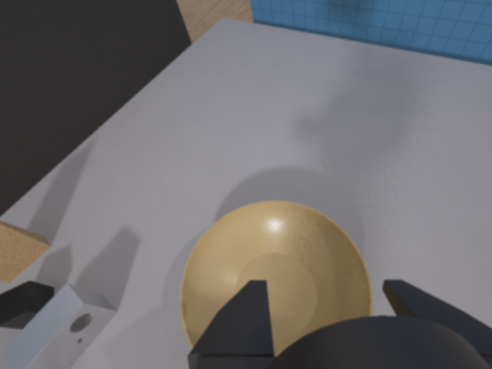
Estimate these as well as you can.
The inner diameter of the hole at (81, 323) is 20 mm.
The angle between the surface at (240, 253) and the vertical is 57 deg.
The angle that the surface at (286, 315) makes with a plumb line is 90 deg.
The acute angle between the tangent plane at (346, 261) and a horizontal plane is 49 deg.
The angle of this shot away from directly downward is 35 deg.
